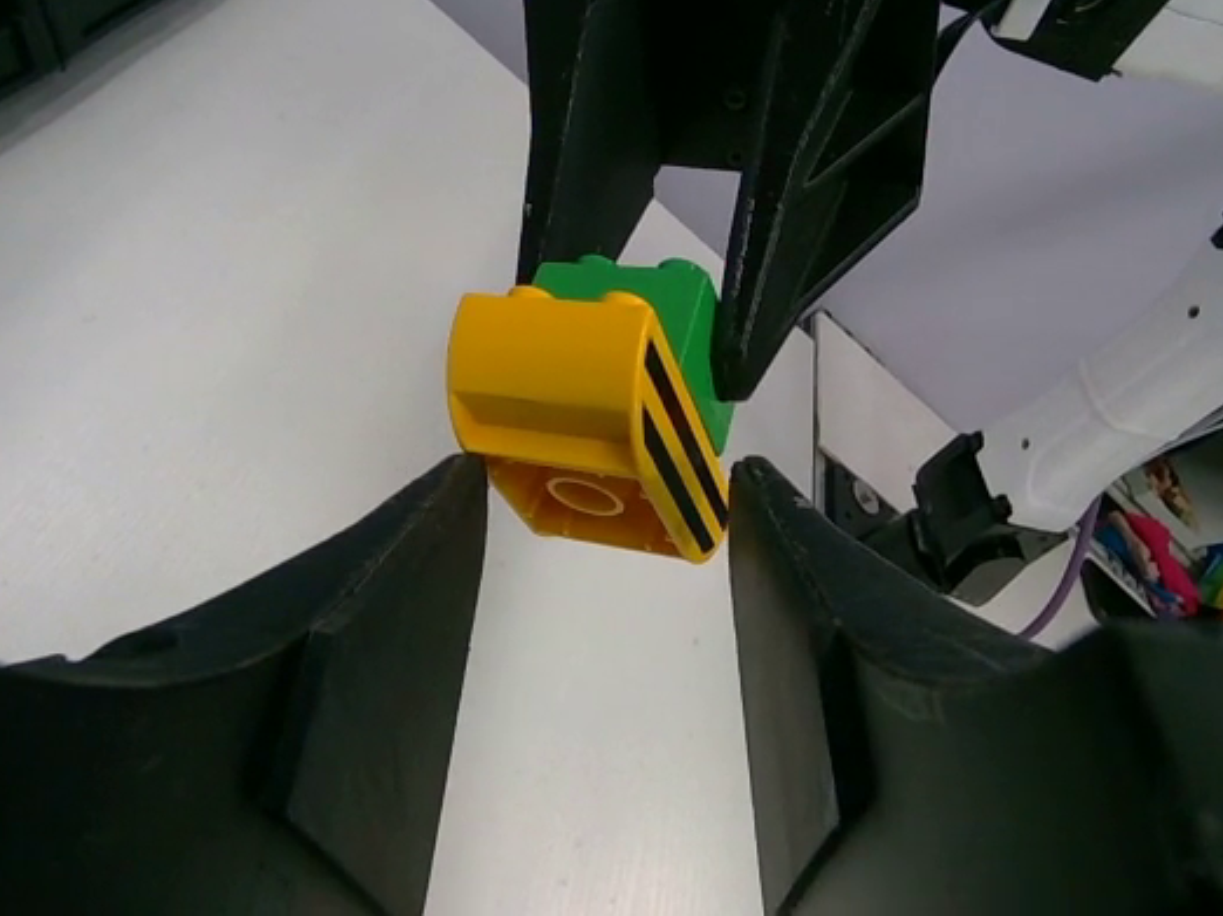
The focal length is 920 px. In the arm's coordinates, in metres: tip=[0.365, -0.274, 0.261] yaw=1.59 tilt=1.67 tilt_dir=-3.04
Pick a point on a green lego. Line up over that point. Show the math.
Green lego: at (678, 289)
Spot straight below the gripper: (601, 471)
Offset right in the picture ≈ -0.004 m
Offset up in the picture ≈ 0.022 m
Picture right, in the arm's axes = (cos(yaw), sin(yaw)) = (cos(1.59), sin(1.59)) = (-0.019, 1.000)
Picture up, in the arm's axes = (-sin(yaw), cos(yaw)) = (-1.000, -0.019)
Move = offset right × picture right + offset up × picture up = -0.004 × (-0.019, 1.000) + 0.022 × (-1.000, -0.019) = (-0.022, -0.004) m
New position = tip + move = (0.365, -0.274) + (-0.022, -0.004) = (0.343, -0.278) m
Length of the move = √((-0.022)² + (-0.004)²) = 0.022 m
Lined up to begin with (within 0.02 m)? 0.022 ≥ 0.02, so no
